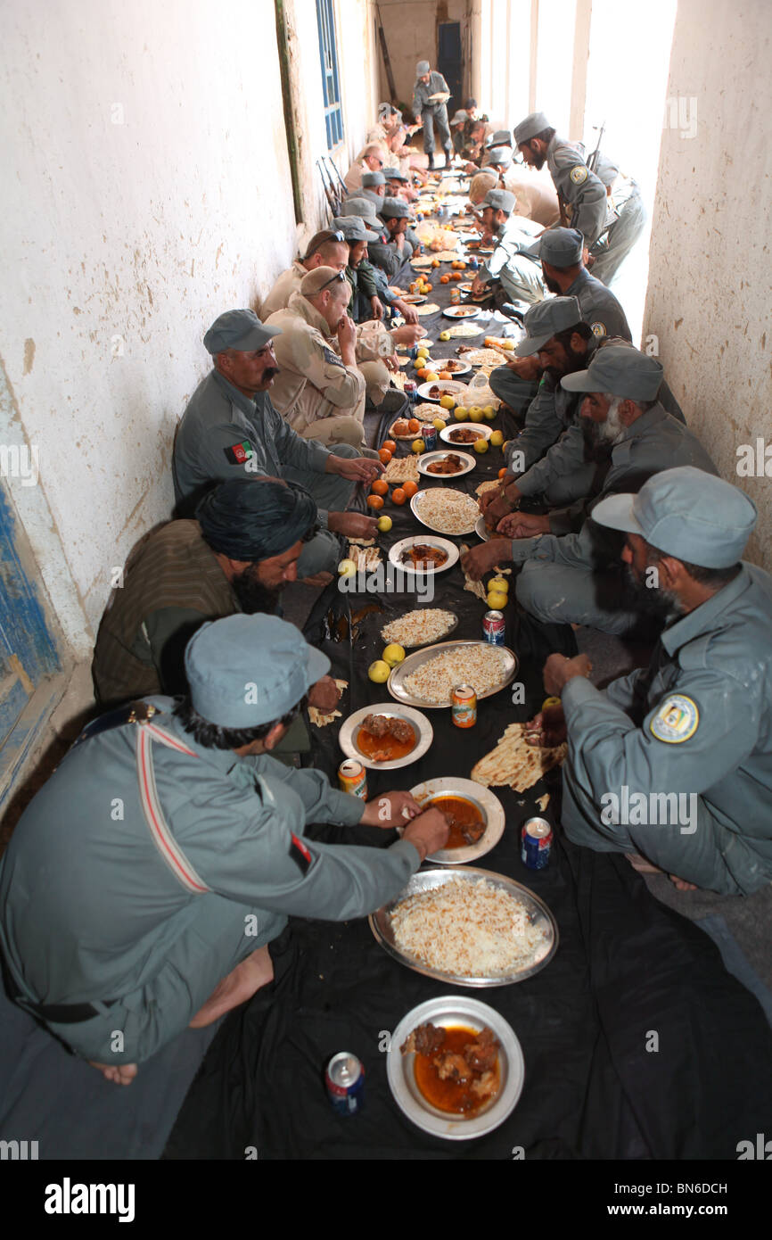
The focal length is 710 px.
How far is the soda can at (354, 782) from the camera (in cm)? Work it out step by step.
Endpoints: (351, 758), (354, 796)
True size ≈ 15.6 cm
Size in pixels = √((354 - 351)² + (796 - 758)²) = 38 px
Distance = focal length × true size / size in pixels = 710 × 15.6 / 38 = 291.5 cm
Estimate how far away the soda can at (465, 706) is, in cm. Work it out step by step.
Endpoints: (463, 684), (463, 729)
True size ≈ 20.7 cm
Size in pixels = 729 - 684 = 45 px
Distance = focal length × true size / size in pixels = 710 × 20.7 / 45 = 326.6 cm
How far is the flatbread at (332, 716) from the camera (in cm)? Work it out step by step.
Endpoints: (347, 683), (310, 722)
True size ≈ 26.3 cm
Size in pixels = √((347 - 310)² + (722 - 683)²) = 54 px
Distance = focal length × true size / size in pixels = 710 × 26.3 / 54 = 345.8 cm
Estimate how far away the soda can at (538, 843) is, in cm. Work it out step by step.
Endpoints: (537, 817), (535, 870)
True size ≈ 20.2 cm
Size in pixels = √((537 - 535)² + (870 - 817)²) = 53 px
Distance = focal length × true size / size in pixels = 710 × 20.2 / 53 = 270.6 cm
